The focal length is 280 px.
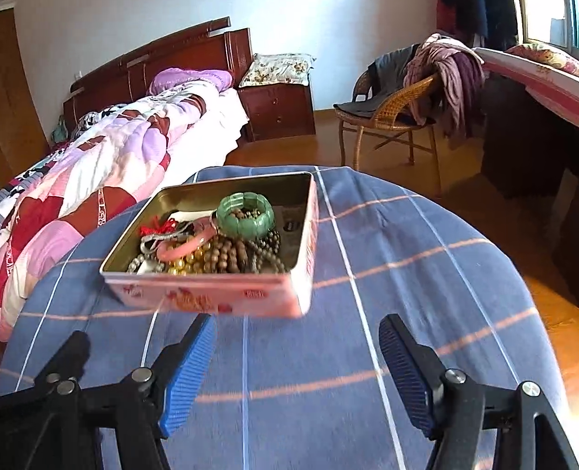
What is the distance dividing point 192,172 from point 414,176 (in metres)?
1.14

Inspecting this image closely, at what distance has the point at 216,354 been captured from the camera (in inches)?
7.93

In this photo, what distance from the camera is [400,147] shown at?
67.29 inches

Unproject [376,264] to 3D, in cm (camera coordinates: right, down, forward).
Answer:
(7.7, 2.6, 24.1)

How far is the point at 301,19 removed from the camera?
1.78 m

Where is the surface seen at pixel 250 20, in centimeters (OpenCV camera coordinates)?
(-32.3, -173.8, 179.8)

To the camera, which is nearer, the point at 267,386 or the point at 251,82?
the point at 267,386

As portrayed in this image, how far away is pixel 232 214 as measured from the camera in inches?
10.80

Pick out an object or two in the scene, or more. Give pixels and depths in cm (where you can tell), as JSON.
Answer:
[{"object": "green bracelet", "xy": [244, 213]}, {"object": "wicker chair", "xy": [391, 120], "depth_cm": 99.7}, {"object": "dark desk", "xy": [571, 147]}, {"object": "pink bangle", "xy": [175, 250]}, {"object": "pink tin", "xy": [202, 295], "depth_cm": 22.1}]

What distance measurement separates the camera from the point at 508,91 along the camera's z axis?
0.93 meters

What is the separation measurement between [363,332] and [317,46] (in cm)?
237.0

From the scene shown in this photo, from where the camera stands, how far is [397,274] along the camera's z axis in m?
0.23

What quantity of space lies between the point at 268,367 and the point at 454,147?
3.655 ft

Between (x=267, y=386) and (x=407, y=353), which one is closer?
(x=407, y=353)

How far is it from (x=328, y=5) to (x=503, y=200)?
191.1 centimetres

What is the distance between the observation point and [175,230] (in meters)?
0.31

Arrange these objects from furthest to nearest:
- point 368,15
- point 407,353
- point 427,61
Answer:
1. point 368,15
2. point 427,61
3. point 407,353

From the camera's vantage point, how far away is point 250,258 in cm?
24.9
